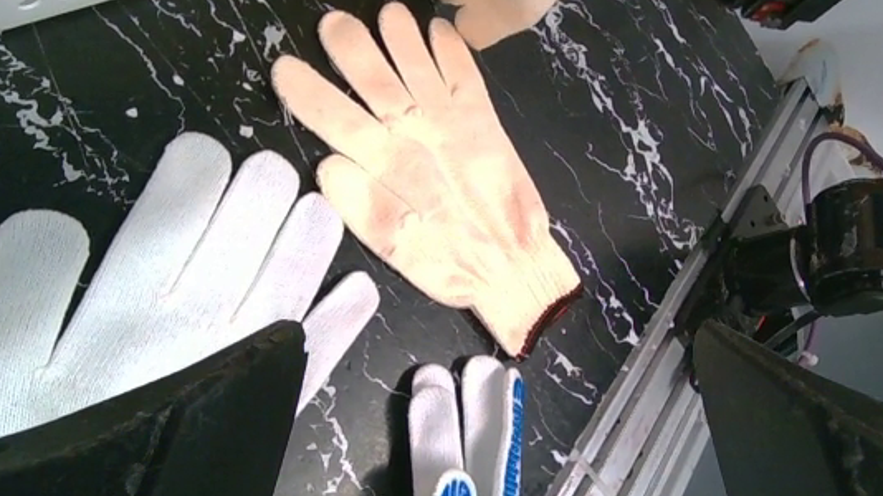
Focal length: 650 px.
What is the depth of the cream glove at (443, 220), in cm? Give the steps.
Real span ≈ 20.6 cm
Opposite edges: (344, 14), (506, 350)
Span in pixels = √((506 − 344)² + (350 − 14)²) = 373 px
Depth = focal length × real span / span in pixels = 650 × 20.6 / 373 = 35.9 cm
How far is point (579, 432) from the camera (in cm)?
40.2
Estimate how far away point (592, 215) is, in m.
0.451
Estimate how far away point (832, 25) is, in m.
0.672
